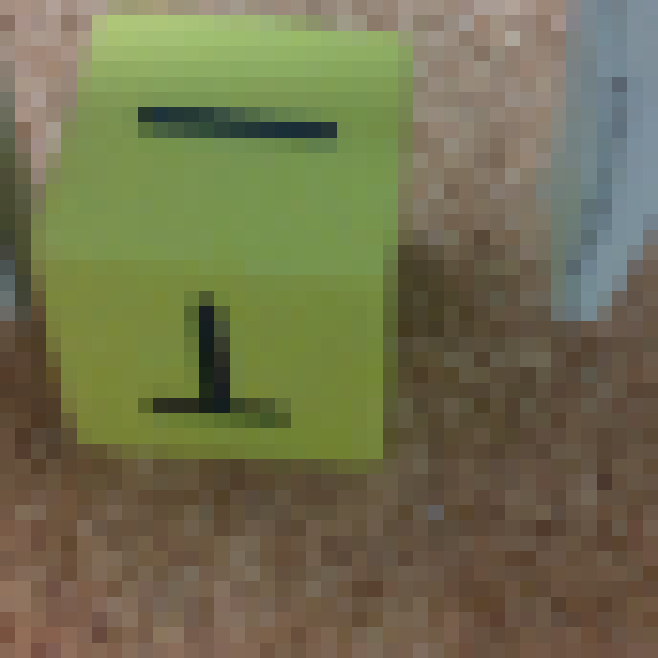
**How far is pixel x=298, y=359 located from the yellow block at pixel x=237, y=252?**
0.6 inches

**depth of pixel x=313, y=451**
7.0 inches

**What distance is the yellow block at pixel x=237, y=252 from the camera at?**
5.9 inches

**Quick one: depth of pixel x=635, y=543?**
6.9 inches

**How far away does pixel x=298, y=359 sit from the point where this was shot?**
6.4 inches

